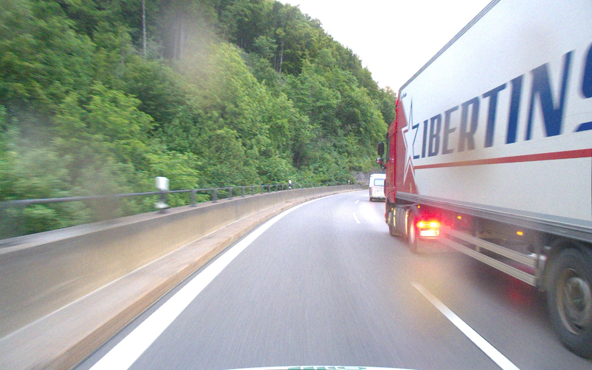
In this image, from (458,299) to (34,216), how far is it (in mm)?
20272

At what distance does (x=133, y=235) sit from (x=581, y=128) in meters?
5.91

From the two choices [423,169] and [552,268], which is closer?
[552,268]

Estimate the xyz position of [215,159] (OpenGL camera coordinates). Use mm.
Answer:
(-8766, 2175, -51503)

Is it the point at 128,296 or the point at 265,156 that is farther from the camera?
the point at 265,156

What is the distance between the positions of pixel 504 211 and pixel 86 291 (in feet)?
16.9

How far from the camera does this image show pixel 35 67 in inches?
1631

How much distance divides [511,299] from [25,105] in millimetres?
53258

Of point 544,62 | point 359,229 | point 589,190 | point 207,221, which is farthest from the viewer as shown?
point 359,229

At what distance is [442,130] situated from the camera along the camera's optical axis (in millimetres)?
9226

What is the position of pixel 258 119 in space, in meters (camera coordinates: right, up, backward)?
(-5.08, 7.15, -60.19)

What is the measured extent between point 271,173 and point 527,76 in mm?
51965

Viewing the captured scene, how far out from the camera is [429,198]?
10155mm

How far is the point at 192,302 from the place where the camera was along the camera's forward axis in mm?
6198

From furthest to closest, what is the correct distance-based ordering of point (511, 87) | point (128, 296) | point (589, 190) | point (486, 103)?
point (486, 103) > point (511, 87) > point (128, 296) > point (589, 190)

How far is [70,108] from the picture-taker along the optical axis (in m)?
38.3

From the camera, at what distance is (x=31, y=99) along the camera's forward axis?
42698 millimetres

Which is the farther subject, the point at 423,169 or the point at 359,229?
the point at 359,229

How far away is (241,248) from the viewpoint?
11260 mm

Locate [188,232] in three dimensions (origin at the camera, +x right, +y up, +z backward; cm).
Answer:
(-240, -102, -1062)

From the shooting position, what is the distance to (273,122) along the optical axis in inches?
2658

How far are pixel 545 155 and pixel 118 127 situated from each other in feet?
123

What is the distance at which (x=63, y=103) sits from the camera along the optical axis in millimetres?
43466
